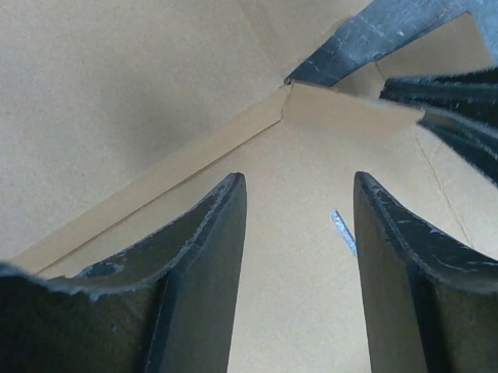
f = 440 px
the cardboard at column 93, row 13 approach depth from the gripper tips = 48 mm
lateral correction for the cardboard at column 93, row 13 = left
